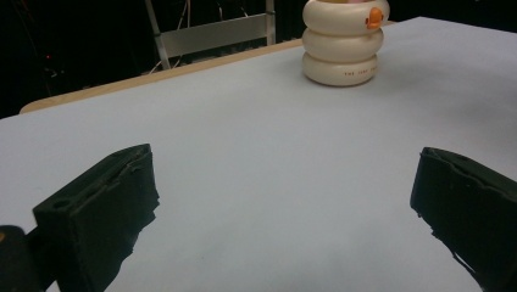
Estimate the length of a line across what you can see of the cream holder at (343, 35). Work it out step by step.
Actual size ≈ 9.4 cm
Edge pixels: (304, 43), (382, 43)
Apparent size = 382 - 304 = 78 px
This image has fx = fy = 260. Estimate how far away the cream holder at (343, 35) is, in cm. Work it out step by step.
Depth = focal length · actual size / apparent size = 260 · 9.4 / 78 = 31.3 cm
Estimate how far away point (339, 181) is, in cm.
21.4
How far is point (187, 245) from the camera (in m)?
0.18
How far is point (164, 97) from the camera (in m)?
0.36
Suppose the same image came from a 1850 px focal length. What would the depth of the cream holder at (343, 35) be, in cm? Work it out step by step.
Depth = focal length · actual size / apparent size = 1850 · 9.4 / 78 = 222.9 cm
